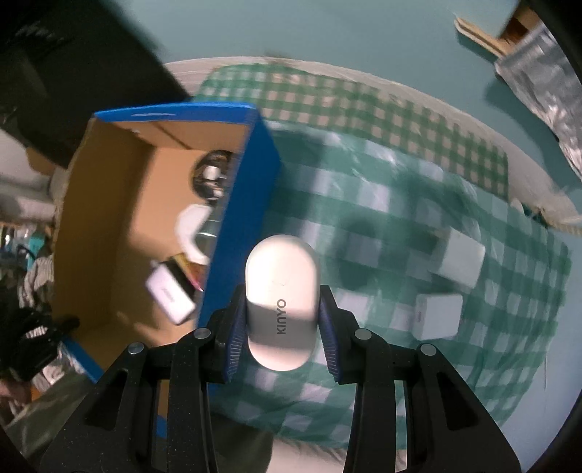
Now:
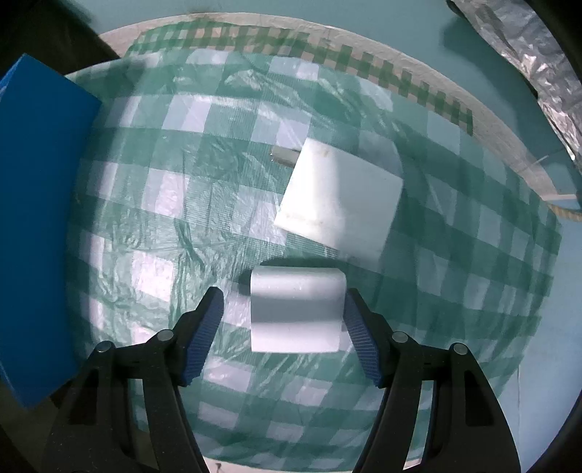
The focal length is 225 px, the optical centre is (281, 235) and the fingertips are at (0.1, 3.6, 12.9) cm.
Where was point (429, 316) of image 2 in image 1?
[490, 318]
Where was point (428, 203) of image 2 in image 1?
[491, 253]
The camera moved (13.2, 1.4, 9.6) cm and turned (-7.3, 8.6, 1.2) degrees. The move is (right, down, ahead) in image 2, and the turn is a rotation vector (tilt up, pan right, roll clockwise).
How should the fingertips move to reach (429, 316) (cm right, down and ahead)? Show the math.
Match in image 1: (490, 318)
Lens distortion: too large to triangulate
Estimated depth ≈ 14.0 cm
Right of the camera ≈ 11.7 cm
Down from the camera ≈ 6.4 cm
Offset = (right, down, depth) − fingertips = (11.7, 6.4, 14.0) − (0.1, 3.6, 12.9) = (11.6, 2.8, 1.1) cm
Would closing now pinch that exact spot? no
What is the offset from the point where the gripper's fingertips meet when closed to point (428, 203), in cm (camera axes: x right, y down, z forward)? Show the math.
Match in image 1: (491, 253)
Lens distortion: too large to triangulate
Estimated depth ≈ 13.6 cm
Right of the camera ≈ 10.6 cm
Down from the camera ≈ -2.3 cm
Offset = (right, down, depth) − fingertips = (10.6, -2.3, 13.6) − (0.1, 3.6, 12.9) = (10.5, -5.9, 0.7) cm
Would closing now pinch that exact spot? no
